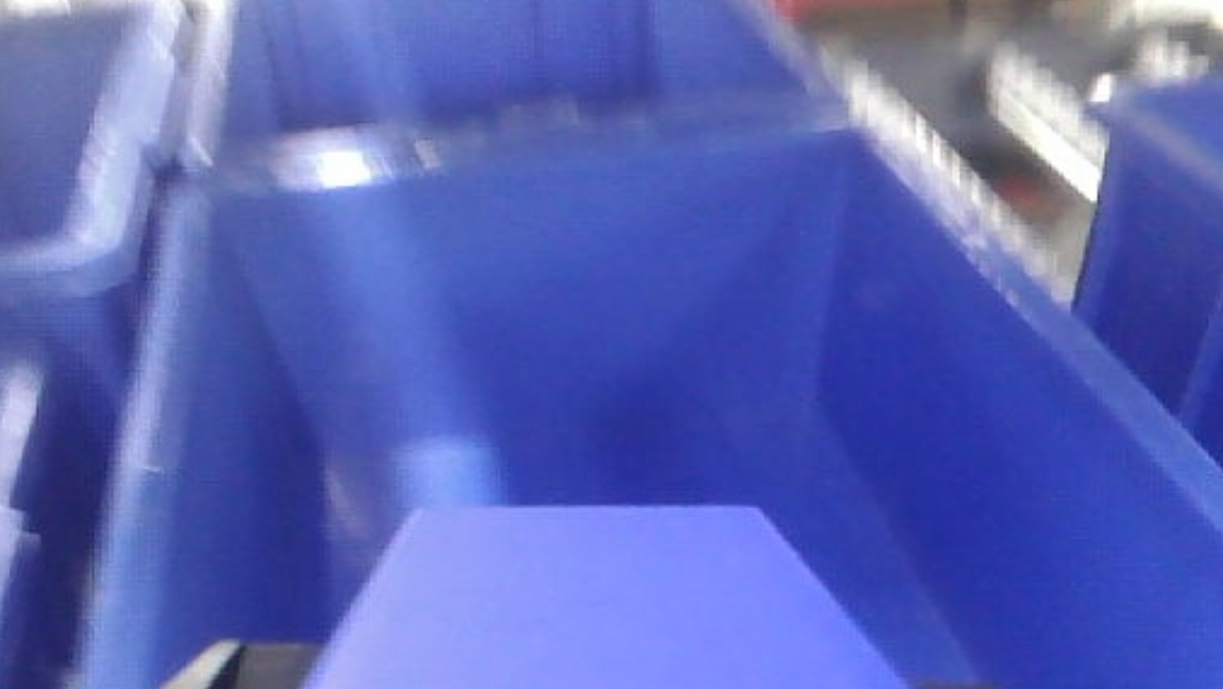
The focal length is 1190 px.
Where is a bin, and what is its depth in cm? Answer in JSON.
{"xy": [308, 47], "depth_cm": 97.8}
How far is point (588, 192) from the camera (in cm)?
60.2
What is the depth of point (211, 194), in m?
0.57
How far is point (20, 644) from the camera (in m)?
0.38
